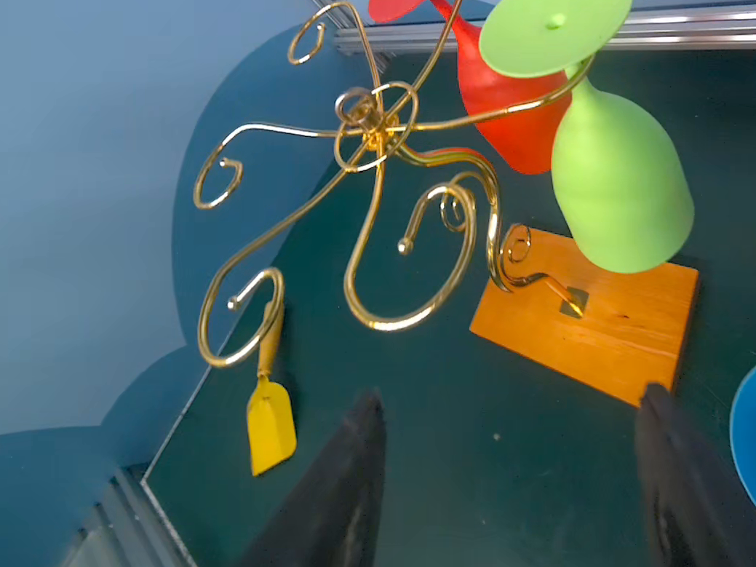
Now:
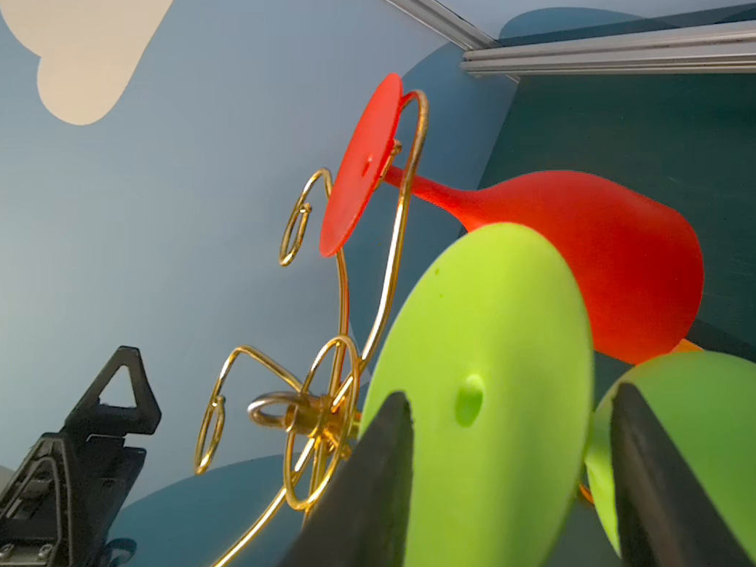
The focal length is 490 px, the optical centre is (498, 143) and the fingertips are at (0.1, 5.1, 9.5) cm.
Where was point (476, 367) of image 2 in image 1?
[562, 10]
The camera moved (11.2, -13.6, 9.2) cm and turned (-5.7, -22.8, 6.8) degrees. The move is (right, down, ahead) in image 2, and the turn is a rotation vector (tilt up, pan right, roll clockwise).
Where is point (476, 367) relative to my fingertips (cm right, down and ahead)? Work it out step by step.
In image 1: (562, 10)
Lens distortion: small, but non-square pixels can throw off triangulation
Depth ≈ 11.1 cm
Right of the camera ≈ -0.5 cm
Down from the camera ≈ 4.7 cm
Offset = (right, down, depth) − fingertips = (-0.5, 4.7, 11.1) − (0.1, 5.1, 9.5) = (-0.6, -0.4, 1.6) cm
Would closing now pinch that exact spot? no
